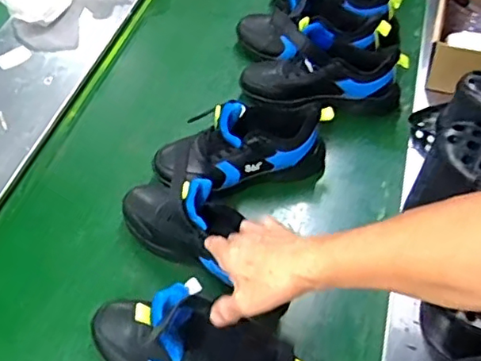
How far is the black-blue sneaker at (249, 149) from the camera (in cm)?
83.0
